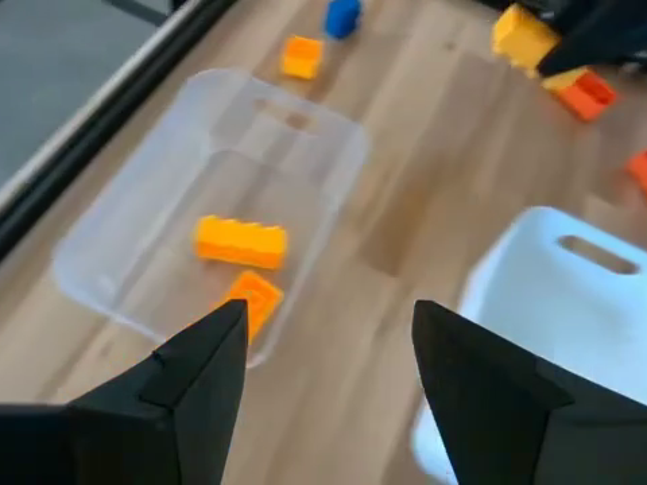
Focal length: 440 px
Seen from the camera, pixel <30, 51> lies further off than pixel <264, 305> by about 114.8 cm.
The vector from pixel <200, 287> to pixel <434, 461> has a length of 21.0 cm.
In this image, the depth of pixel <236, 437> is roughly 29.3 cm.
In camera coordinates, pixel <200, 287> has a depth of 33.2 cm.
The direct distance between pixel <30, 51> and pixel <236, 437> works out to 170.9 cm.
